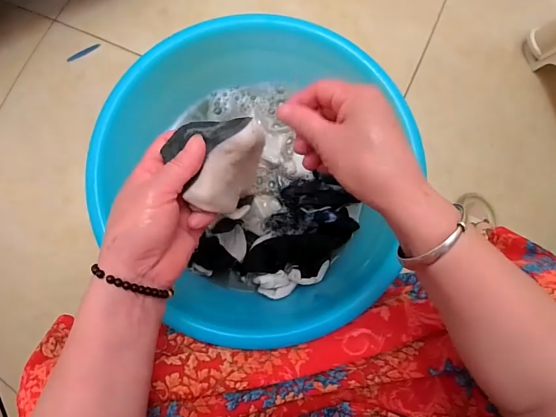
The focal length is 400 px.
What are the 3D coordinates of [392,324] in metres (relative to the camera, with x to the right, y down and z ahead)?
(0.112, 0.111, 0.365)

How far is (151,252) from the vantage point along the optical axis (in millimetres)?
256

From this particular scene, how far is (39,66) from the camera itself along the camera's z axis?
0.768m

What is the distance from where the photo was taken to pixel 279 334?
39.4cm

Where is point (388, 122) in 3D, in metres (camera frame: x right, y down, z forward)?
(0.074, -0.056, 0.255)

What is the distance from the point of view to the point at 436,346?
346 millimetres

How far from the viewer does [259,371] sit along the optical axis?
1.229 feet

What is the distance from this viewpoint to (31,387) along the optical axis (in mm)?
288

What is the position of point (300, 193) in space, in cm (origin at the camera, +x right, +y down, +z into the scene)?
(2.9, -1.9, 50.3)

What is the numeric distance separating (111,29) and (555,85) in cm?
103.9

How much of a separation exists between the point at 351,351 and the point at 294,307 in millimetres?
115

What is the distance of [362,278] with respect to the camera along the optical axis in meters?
0.405

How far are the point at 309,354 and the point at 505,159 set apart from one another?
64.1 cm

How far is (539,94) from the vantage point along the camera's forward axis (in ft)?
2.545

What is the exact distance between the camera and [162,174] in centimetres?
26.4
